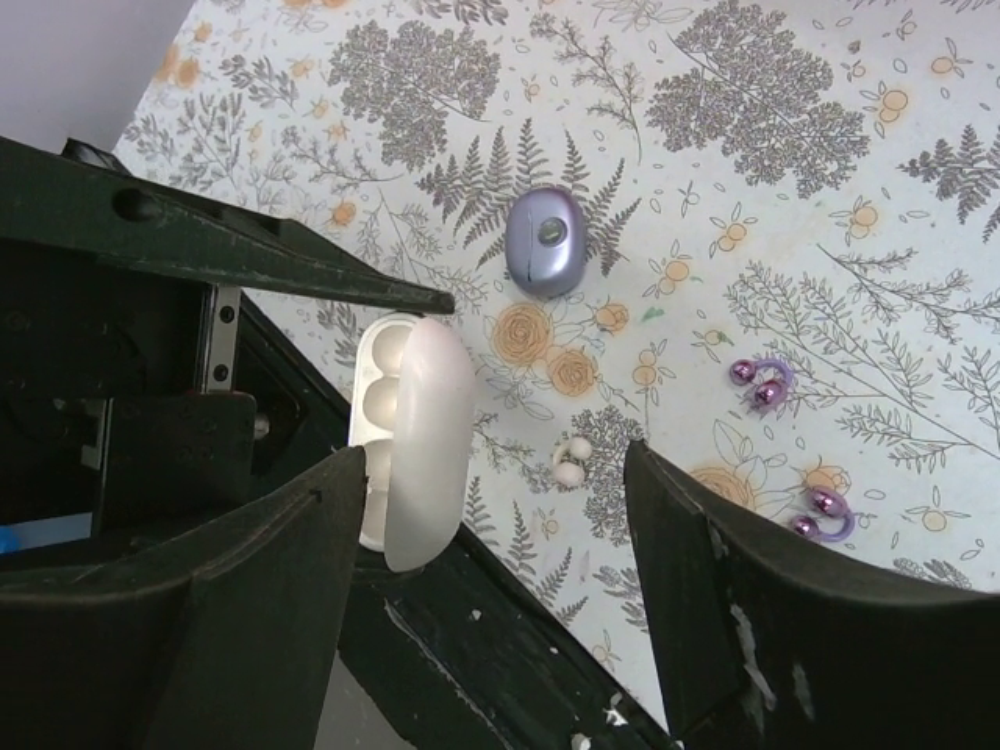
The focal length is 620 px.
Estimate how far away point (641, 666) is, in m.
0.328
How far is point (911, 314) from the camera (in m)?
0.292
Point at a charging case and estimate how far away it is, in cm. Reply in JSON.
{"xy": [414, 375], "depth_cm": 15.1}
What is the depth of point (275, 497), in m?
0.108
